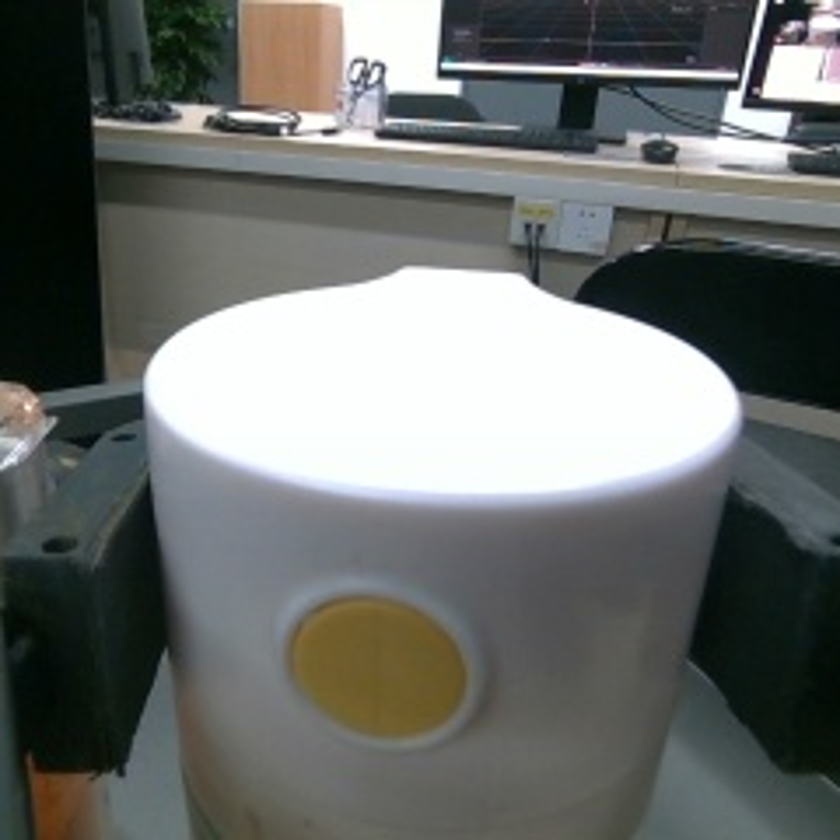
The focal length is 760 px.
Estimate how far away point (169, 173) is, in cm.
159.6
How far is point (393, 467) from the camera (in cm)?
6.1
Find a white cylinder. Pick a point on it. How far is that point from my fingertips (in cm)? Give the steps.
Where the fingertips would meet: at (405, 464), depth ≈ 11.2 cm
White cylinder: at (442, 442), depth ≈ 6.4 cm
Ahead = object depth − fingertip depth = 6.4 − 11.2 = -4.8 cm
Right of the fingertips ≈ -0.1 cm
Down from the fingertips ≈ -0.5 cm
Straight-line distance = √(ahead² + right² + down²) = √((-4.8)² + (-0.1)² + (-0.5)²) = 4.8 cm
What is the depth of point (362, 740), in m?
0.07
